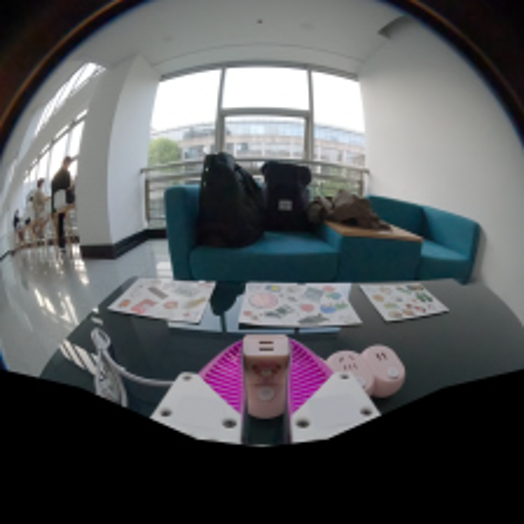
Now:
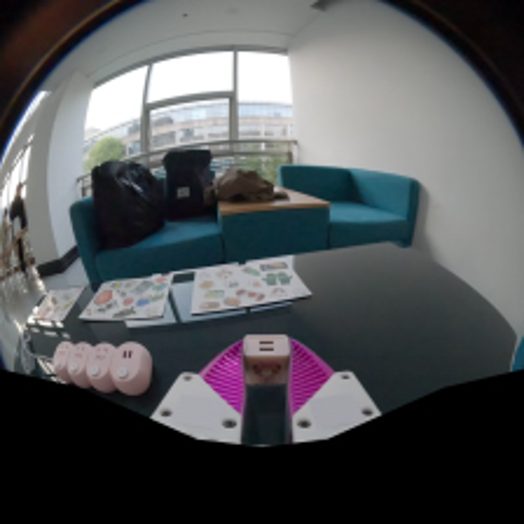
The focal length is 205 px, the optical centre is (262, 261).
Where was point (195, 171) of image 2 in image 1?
[299, 187]
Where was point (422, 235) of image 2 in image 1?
[479, 274]
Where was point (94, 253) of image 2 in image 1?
[190, 248]
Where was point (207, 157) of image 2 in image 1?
[307, 175]
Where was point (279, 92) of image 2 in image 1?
[351, 119]
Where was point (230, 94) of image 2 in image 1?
[306, 114]
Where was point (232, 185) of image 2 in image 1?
[349, 209]
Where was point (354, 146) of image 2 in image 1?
[426, 184]
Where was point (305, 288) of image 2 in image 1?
[443, 306]
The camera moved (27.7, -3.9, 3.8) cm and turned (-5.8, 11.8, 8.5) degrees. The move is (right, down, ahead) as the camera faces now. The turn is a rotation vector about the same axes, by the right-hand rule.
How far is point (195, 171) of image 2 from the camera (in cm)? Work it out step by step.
Match in image 1: (299, 187)
Lens distortion: too large to triangulate
Depth ≈ 102.1 cm
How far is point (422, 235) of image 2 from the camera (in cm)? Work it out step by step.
Match in image 1: (479, 274)
Lens distortion: too large to triangulate
Depth ≈ 93.6 cm
